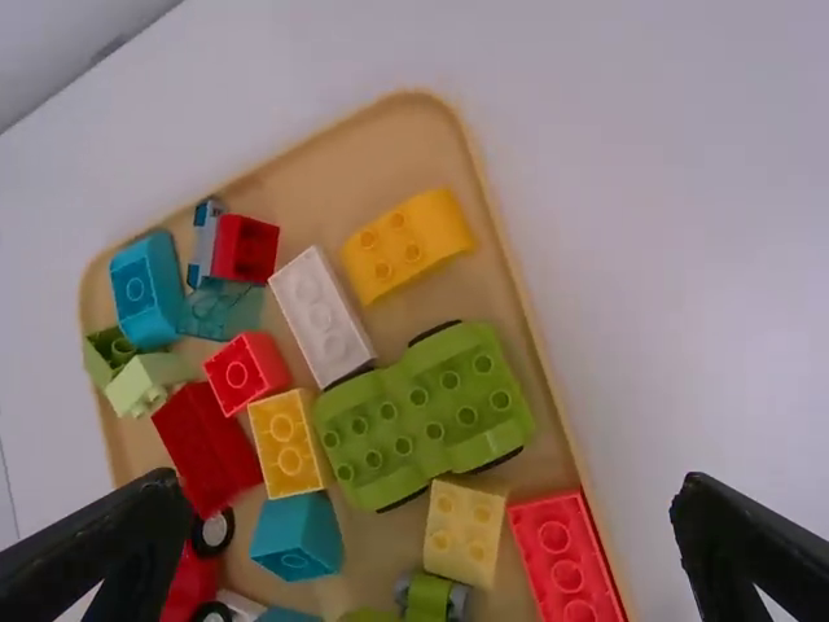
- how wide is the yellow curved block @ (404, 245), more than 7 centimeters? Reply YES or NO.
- NO
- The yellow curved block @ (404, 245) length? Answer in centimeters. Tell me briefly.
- Measured end to end, the yellow curved block @ (404, 245) is approximately 6.0 centimeters.
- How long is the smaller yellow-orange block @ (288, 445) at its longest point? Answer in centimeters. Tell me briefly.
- The actual length of the smaller yellow-orange block @ (288, 445) is close to 4.8 centimeters.
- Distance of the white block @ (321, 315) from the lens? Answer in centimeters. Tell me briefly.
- Relative to the camera, the white block @ (321, 315) sits at a depth of 24.7 centimeters.
